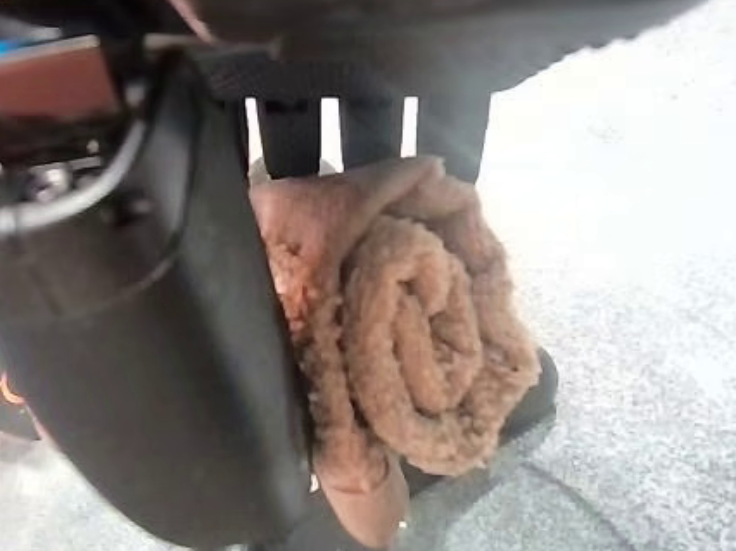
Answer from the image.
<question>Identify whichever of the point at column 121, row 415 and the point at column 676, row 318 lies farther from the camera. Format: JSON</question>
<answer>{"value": "point at column 676, row 318"}</answer>
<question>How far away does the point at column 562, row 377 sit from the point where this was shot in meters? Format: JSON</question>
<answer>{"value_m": 0.503}</answer>
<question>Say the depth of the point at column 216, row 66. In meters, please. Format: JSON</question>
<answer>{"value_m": 0.064}</answer>
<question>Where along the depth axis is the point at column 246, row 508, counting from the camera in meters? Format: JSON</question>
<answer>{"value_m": 0.085}</answer>
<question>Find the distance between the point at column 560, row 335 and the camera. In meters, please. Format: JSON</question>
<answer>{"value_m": 0.524}</answer>
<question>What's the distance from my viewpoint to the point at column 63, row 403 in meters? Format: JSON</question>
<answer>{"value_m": 0.065}</answer>
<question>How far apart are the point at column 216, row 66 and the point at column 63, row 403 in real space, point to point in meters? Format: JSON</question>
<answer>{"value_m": 0.047}</answer>
